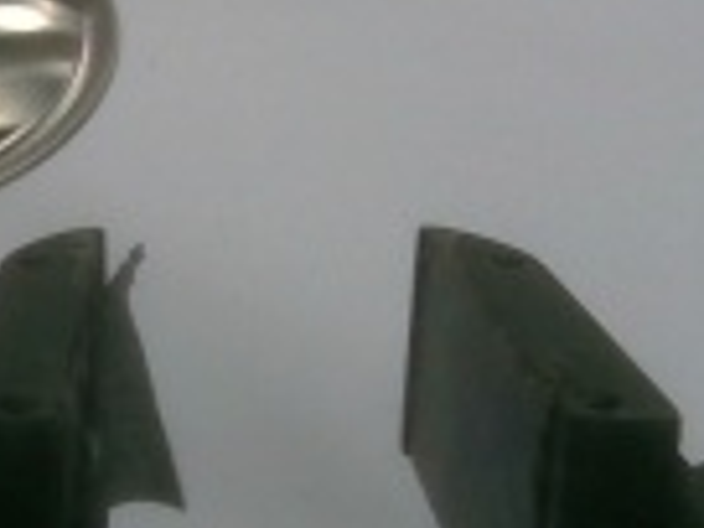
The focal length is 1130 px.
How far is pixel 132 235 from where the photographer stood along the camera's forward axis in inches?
11.20

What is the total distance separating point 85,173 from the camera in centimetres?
29.5

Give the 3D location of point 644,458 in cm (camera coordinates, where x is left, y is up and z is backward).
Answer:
(-1.8, -1.2, -7.6)

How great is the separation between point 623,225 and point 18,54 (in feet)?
0.568

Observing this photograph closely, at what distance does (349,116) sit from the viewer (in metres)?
0.325

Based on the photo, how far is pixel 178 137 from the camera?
309 mm

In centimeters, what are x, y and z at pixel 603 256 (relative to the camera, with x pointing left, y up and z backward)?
(-6.3, 0.2, -30.5)

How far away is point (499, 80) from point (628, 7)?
2.35 inches

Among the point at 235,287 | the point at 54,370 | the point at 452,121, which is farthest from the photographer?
the point at 452,121

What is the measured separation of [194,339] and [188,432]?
0.026m

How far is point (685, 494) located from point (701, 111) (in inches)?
11.49

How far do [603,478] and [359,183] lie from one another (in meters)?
0.236

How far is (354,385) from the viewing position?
26.6cm

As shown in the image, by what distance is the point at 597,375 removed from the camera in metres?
0.080

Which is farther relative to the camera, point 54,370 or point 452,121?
point 452,121

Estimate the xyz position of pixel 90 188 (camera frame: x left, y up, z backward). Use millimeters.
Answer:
(70, 20, -292)

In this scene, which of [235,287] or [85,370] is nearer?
[85,370]

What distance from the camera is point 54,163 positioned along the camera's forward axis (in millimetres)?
296

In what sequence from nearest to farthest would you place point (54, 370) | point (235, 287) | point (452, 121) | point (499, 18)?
point (54, 370), point (235, 287), point (452, 121), point (499, 18)

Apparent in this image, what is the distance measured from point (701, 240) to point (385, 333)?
0.094m

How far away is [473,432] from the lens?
8.9 centimetres

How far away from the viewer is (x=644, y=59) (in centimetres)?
36.0
